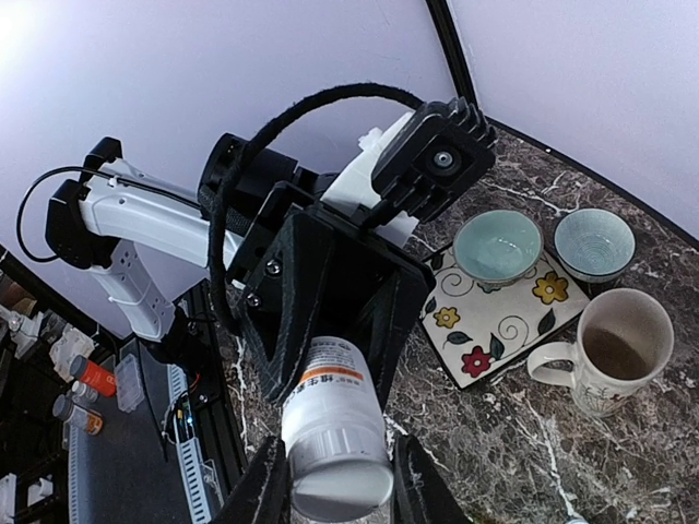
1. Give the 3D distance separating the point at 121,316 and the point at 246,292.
74.7 cm
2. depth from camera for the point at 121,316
76.1 cm
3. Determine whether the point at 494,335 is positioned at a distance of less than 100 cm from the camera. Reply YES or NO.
YES
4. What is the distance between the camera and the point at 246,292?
18.0 cm
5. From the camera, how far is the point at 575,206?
50.6 cm
